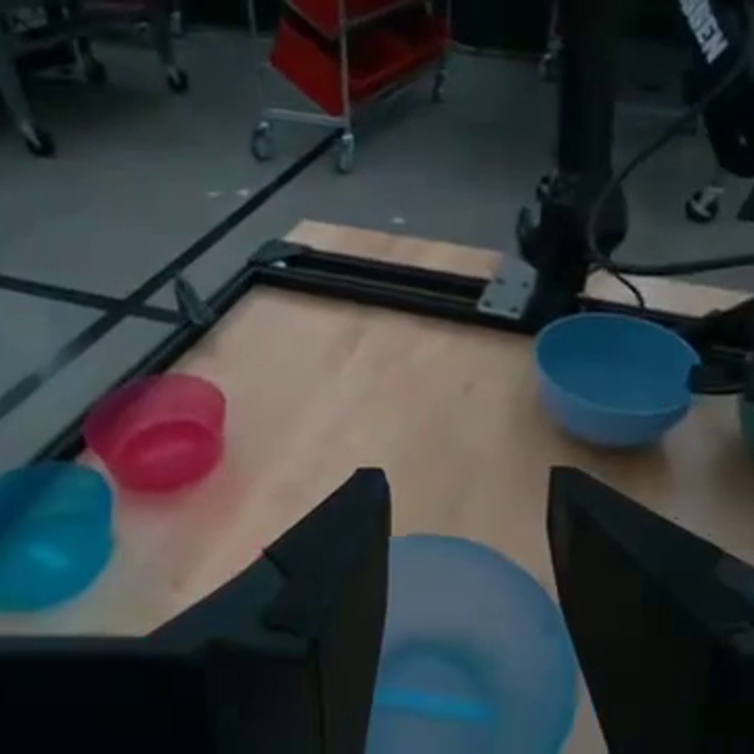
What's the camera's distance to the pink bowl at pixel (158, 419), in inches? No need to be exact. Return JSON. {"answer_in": 24}
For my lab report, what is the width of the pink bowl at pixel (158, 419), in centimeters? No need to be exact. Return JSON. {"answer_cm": 11}
